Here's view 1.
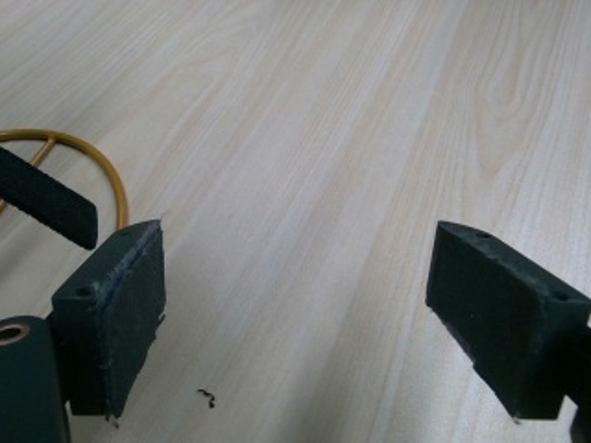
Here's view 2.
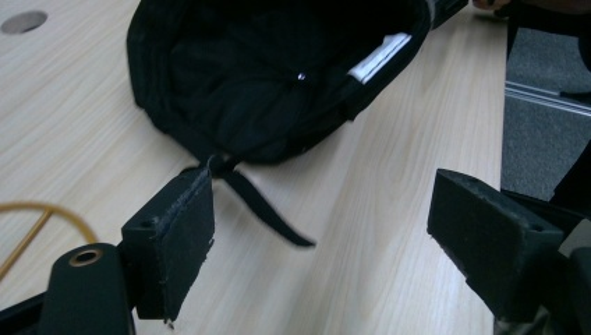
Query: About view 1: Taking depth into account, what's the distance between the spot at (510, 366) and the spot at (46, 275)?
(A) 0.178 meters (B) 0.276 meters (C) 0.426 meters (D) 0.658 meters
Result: A
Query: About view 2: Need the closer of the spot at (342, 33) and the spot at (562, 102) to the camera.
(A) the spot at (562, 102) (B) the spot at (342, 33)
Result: B
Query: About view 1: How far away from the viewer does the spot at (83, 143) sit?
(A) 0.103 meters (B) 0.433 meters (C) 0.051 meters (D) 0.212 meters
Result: D
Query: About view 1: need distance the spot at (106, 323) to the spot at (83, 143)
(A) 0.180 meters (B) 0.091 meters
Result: A
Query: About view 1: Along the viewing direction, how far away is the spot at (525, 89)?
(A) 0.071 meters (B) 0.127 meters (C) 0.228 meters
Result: C
